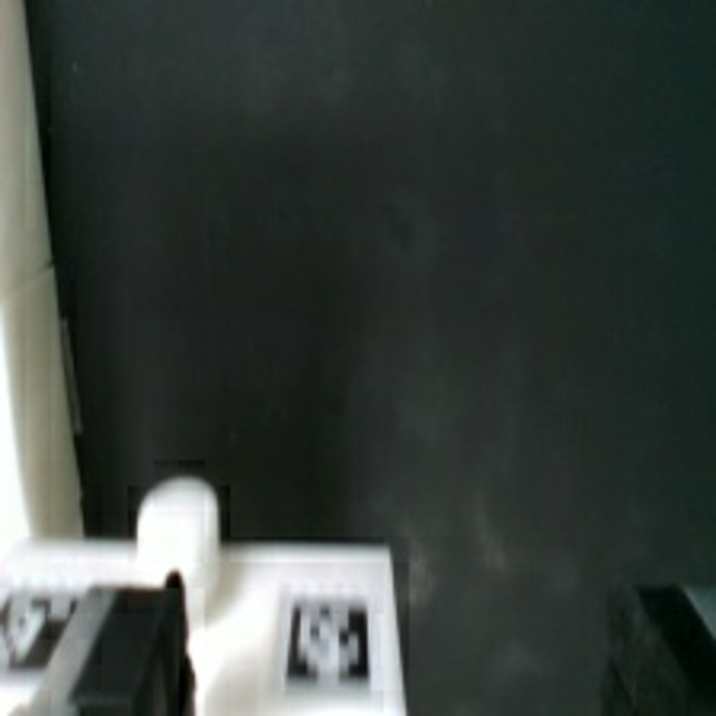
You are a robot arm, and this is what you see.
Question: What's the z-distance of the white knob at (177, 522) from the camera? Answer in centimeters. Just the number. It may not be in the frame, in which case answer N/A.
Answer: 12.5

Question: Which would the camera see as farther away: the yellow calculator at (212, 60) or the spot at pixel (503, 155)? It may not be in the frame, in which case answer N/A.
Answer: N/A

